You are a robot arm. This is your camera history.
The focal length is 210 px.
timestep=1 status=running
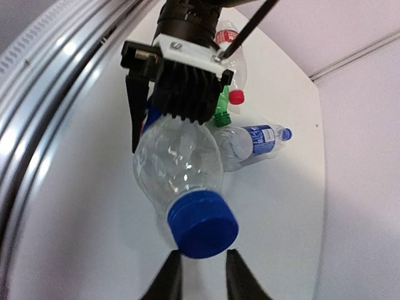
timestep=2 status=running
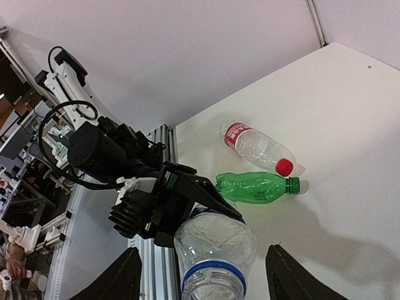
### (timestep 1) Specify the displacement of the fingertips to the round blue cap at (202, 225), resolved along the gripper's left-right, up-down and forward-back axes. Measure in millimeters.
1 mm to the left, 27 mm up, 3 mm back

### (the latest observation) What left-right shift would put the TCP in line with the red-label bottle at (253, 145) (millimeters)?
111 mm to the right

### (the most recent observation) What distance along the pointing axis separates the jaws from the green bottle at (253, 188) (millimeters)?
243 mm

